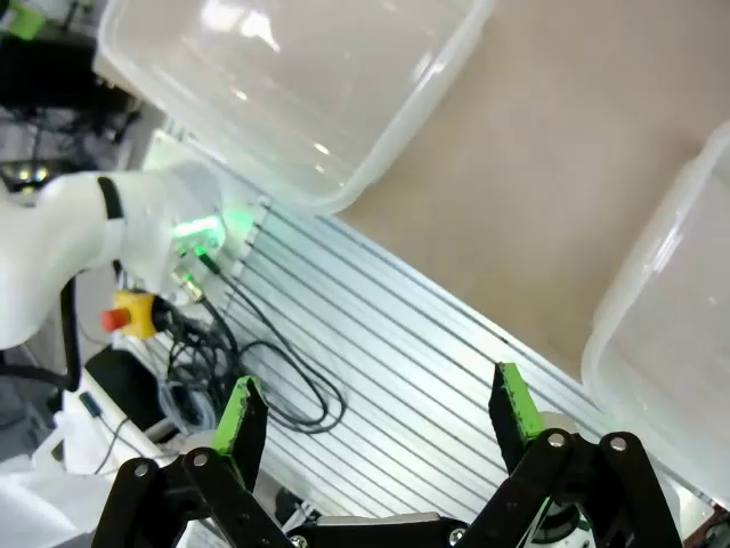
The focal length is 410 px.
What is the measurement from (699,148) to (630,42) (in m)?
0.109

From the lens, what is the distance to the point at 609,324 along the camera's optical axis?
30.2 cm

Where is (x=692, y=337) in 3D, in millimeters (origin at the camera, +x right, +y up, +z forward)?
(280, -47, 274)

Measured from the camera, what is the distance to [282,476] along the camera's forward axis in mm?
609

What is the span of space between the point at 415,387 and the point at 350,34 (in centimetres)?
41.8

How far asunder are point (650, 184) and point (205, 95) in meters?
0.465

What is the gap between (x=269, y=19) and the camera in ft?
1.264

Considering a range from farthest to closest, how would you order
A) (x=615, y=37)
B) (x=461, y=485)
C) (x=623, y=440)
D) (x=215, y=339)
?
1. (x=215, y=339)
2. (x=461, y=485)
3. (x=615, y=37)
4. (x=623, y=440)

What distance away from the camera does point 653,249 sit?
11.12 inches

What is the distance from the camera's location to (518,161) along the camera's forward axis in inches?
12.47

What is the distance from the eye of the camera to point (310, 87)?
1.233 ft

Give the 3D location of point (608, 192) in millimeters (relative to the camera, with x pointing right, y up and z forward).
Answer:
(197, 73, 292)

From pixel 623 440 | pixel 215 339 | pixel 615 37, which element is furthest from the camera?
pixel 215 339

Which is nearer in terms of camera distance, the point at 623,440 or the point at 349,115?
the point at 623,440

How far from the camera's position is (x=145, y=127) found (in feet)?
5.043

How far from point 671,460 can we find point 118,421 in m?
0.769

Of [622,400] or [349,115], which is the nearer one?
[622,400]

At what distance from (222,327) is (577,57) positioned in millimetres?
557

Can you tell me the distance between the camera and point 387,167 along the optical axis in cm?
35.4

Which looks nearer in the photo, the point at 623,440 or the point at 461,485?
the point at 623,440

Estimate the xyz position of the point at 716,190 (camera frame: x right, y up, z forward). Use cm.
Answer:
(29.6, 7.8, 25.3)

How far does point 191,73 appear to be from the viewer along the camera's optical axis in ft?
1.410

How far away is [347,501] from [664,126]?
0.625 m
